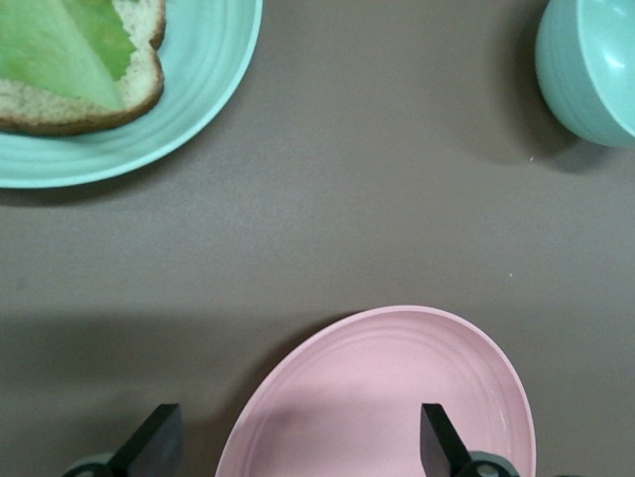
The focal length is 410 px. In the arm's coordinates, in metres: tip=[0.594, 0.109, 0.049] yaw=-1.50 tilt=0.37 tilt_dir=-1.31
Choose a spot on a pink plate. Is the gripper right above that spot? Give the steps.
Pink plate: pixel (325, 434)
Spot straight below the gripper: (278, 384)
Error right in the image ≈ 0.029 m
Error up in the image ≈ -0.037 m
Image right, in the arm's axes = (cos(yaw), sin(yaw)) = (cos(-1.50), sin(-1.50)) = (0.071, -0.997)
Image up, in the arm's axes = (-sin(yaw), cos(yaw)) = (0.997, 0.071)
Move = error right × image right + error up × image up = 0.029 × (0.071, -0.997) + (-0.037) × (0.997, 0.071) = (-0.035, -0.032) m
New position = tip + move = (0.594, 0.109) + (-0.035, -0.032) = (0.559, 0.077) m
Distance to move = √((-0.035)² + (-0.032)²) = 0.047 m
Lined up (within 0.02 m)? 0.047 ≥ 0.02, so no
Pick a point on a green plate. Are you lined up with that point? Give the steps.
Green plate: pixel (212, 34)
Spot straight below the gripper: (278, 384)
Error right in the image ≈ -0.026 m
Error up in the image ≈ 0.172 m
Image right, in the arm's axes = (cos(yaw), sin(yaw)) = (cos(-1.50), sin(-1.50)) = (0.071, -0.997)
Image up, in the arm's axes = (-sin(yaw), cos(yaw)) = (0.997, 0.071)
Move = error right × image right + error up × image up = -0.026 × (0.071, -0.997) + 0.172 × (0.997, 0.071) = (0.170, 0.038) m
New position = tip + move = (0.594, 0.109) + (0.170, 0.038) = (0.764, 0.147) m
Distance to move = √(0.170² + 0.038²) = 0.174 m
Lined up (within 0.02 m)? 0.174 ≥ 0.02, so no
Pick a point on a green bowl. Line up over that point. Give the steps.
Green bowl: pixel (597, 47)
Spot straight below the gripper: (278, 384)
Error right in the image ≈ 0.247 m
Error up in the image ≈ 0.210 m
Image right, in the arm's axes = (cos(yaw), sin(yaw)) = (cos(-1.50), sin(-1.50)) = (0.071, -0.997)
Image up, in the arm's axes = (-sin(yaw), cos(yaw)) = (0.997, 0.071)
Move = error right × image right + error up × image up = 0.247 × (0.071, -0.997) + 0.210 × (0.997, 0.071) = (0.227, -0.231) m
New position = tip + move = (0.594, 0.109) + (0.227, -0.231) = (0.821, -0.122) m
Distance to move = √(0.227² + (-0.231)²) = 0.324 m
Lined up before moving (within 0.02 m)? 0.324 ≥ 0.02, so no
